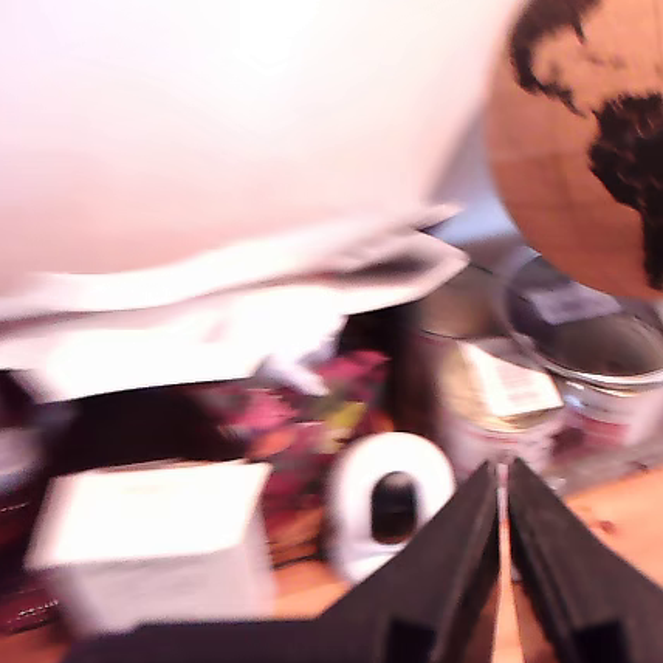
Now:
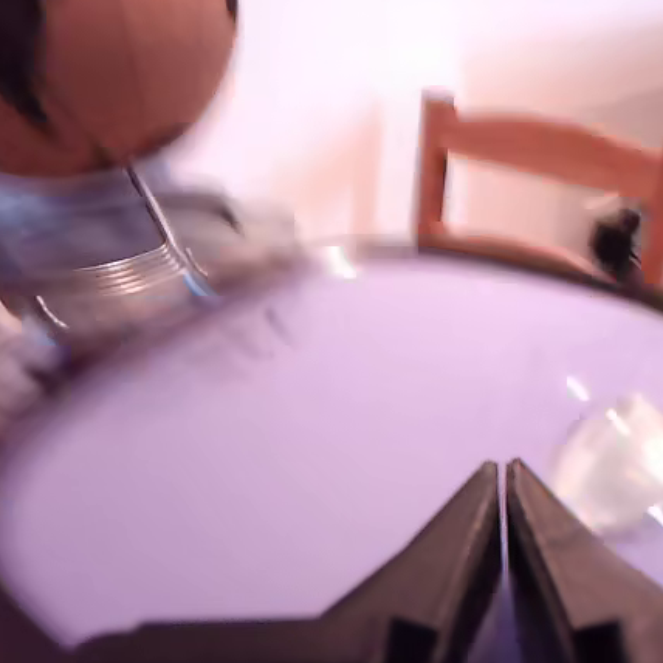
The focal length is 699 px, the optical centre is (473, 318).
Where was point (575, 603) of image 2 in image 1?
on the gripper
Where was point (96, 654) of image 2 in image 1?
on the gripper
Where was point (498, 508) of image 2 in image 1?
on the gripper
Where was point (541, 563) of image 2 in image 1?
on the gripper
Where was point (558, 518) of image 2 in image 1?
on the gripper
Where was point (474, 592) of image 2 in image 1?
on the gripper
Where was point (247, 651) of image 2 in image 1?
on the gripper
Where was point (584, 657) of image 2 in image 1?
on the gripper
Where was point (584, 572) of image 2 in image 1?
on the gripper
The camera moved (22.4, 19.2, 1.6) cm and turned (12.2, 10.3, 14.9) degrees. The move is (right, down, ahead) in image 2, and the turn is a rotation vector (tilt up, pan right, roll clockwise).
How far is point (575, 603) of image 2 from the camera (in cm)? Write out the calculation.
Match in image 1: it moves with the camera, so can't triangulate
Depth ≈ 8.1 cm
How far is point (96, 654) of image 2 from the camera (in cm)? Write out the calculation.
Match in image 1: it moves with the camera, so can't triangulate
Depth ≈ 5.6 cm
